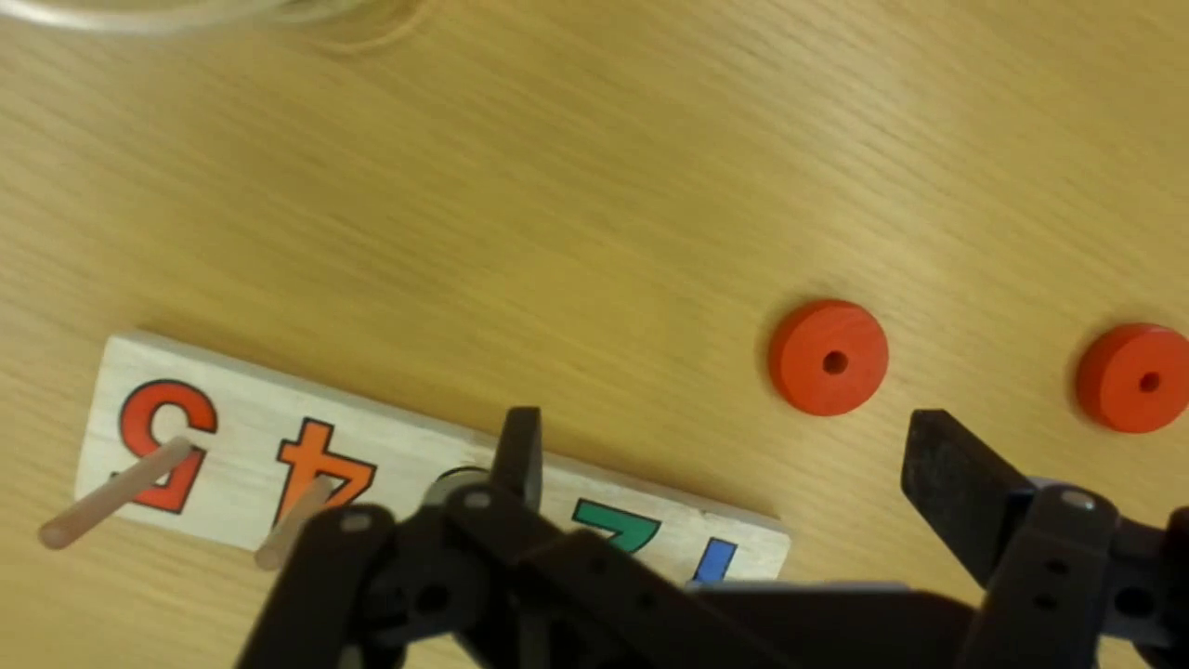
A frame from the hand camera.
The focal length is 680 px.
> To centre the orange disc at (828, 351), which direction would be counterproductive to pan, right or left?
left
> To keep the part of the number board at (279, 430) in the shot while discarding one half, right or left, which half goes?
right
